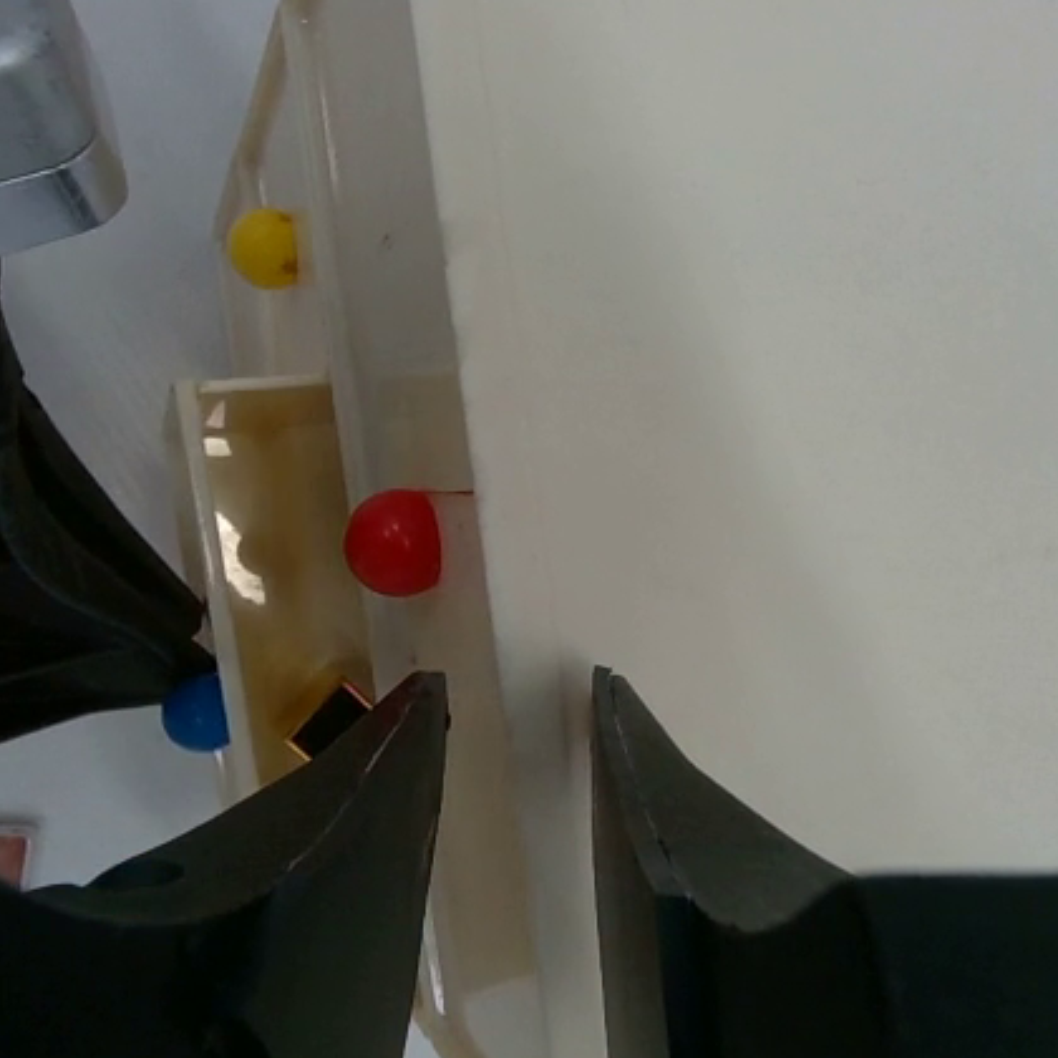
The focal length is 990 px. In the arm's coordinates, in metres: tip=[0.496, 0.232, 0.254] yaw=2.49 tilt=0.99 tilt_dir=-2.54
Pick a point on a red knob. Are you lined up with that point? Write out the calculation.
Red knob: pixel (394, 535)
Spot straight below the gripper: (513, 696)
Gap right in the image ≈ -0.012 m
Gap up in the image ≈ 0.025 m
Image right, in the arm's axes = (cos(yaw), sin(yaw)) = (cos(2.49), sin(2.49)) = (-0.795, 0.606)
Image up, in the arm's axes = (-sin(yaw), cos(yaw)) = (-0.606, -0.795)
Move = gap right × image right + gap up × image up = -0.012 × (-0.795, 0.606) + 0.025 × (-0.606, -0.795) = (-0.006, -0.027) m
Goal = tip + move = (0.496, 0.232) + (-0.006, -0.027) = (0.490, 0.205) m
Distance to move = √((-0.006)² + (-0.027)²) = 0.028 m
Lined up (within 0.02 m)? 0.028 ≥ 0.02, so no
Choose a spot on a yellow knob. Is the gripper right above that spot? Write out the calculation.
Yellow knob: pixel (265, 233)
Spot straight below the gripper: (513, 696)
Gap right in the image ≈ -0.023 m
Gap up in the image ≈ 0.102 m
Image right, in the arm's axes = (cos(yaw), sin(yaw)) = (cos(2.49), sin(2.49)) = (-0.795, 0.606)
Image up, in the arm's axes = (-sin(yaw), cos(yaw)) = (-0.606, -0.795)
Move = gap right × image right + gap up × image up = -0.023 × (-0.795, 0.606) + 0.102 × (-0.606, -0.795) = (-0.044, -0.095) m
Goal = tip + move = (0.496, 0.232) + (-0.044, -0.095) = (0.452, 0.137) m
Distance to move = √((-0.044)² + (-0.095)²) = 0.105 m
Lined up (within 0.02 m)? 0.105 ≥ 0.02, so no
